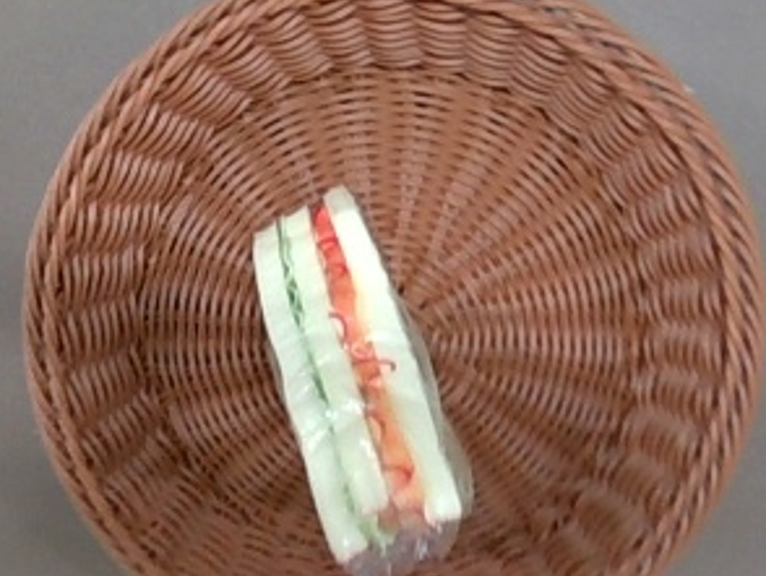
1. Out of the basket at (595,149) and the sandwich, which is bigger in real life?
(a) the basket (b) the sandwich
a
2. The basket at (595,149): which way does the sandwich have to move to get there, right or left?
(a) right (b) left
a
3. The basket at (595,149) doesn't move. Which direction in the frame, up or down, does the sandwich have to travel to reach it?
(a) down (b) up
b
